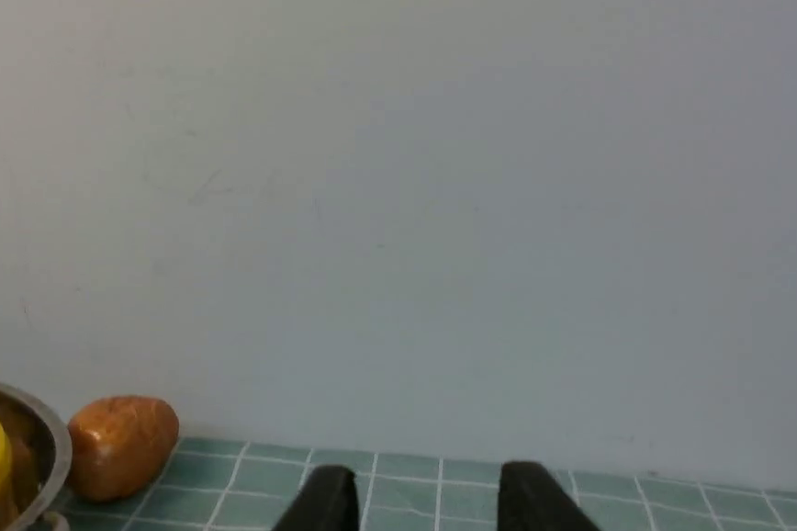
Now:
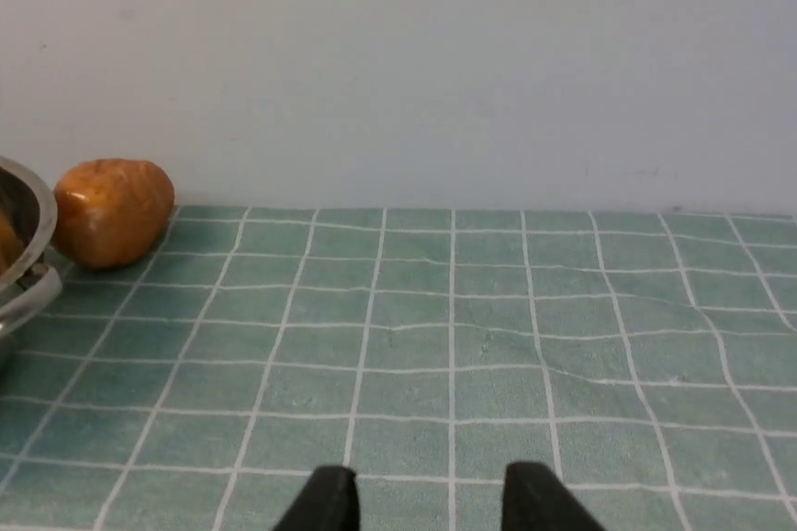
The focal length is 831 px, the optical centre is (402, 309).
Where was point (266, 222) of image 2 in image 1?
[262, 459]
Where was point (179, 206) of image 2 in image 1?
[181, 438]
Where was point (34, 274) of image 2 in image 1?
[45, 521]
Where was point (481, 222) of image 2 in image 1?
[467, 473]
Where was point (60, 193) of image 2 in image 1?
[74, 429]
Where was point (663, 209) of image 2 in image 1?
[639, 473]
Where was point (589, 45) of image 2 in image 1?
[571, 323]
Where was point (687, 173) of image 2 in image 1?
[661, 441]
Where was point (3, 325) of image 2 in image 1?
out of view
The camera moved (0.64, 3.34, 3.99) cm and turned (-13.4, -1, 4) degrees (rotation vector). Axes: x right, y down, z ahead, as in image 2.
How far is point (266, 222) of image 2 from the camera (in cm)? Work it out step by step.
Same point in image 1: (262, 459)
Lens distortion: small
Corrected for the turn = (262, 459) rotated by (13.4, 1, -4) degrees = (283, 272)
Disparity in y = 272 − 222 = 50 px
Pixels from centre = 272 − 309 = -37 px
Depth = (focal length × move down − pixels from centre × move ahead) / disparity = (831 × 3.34 − (-37) × 3.99) / 50 = (2775.54 − (-147.63)) / 50 = 2923.17 / 50 = 58.5 cm
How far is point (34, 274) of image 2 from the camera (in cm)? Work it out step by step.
Same point in image 1: (45, 521)
Lens distortion: small
Corrected for the turn = (45, 521) rotated by (13.4, 1, -4) degrees = (82, 344)
Disparity in y = 344 − 274 = 70 px
Pixels from centre = 344 − 309 = 35 px
Depth = (focal length × move down − pixels from centre × move ahead) / disparity = (831 × 3.34 − 35 × 3.99) / 70 = (2775.54 − 139.65) / 70 = 2635.89 / 70 = 37.7 cm
